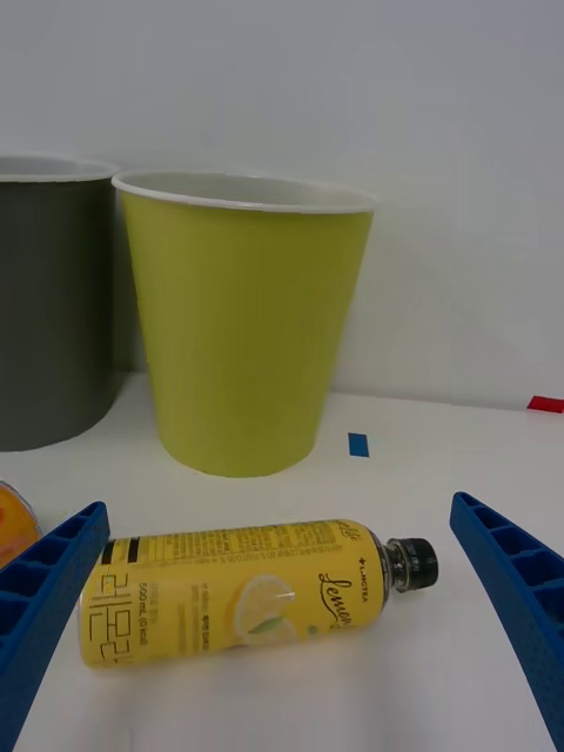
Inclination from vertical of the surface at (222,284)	8°
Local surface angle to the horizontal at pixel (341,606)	72°
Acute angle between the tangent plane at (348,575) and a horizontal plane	41°
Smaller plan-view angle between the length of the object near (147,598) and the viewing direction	75°
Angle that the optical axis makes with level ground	27°
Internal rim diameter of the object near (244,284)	0.19m
